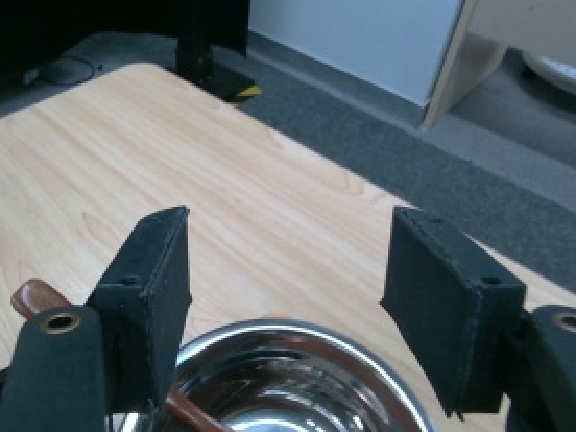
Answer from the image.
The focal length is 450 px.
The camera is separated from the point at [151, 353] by 0.07 m.
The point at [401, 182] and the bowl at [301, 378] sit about 1.13 m from each other.
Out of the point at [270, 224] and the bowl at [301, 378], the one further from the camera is the point at [270, 224].
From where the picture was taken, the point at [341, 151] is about 1.37 m away.
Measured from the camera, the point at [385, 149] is 1.40 m away.
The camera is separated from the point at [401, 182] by 1.30 m.
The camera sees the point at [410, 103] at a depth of 1.49 m.
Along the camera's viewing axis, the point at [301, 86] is 1.61 m out.
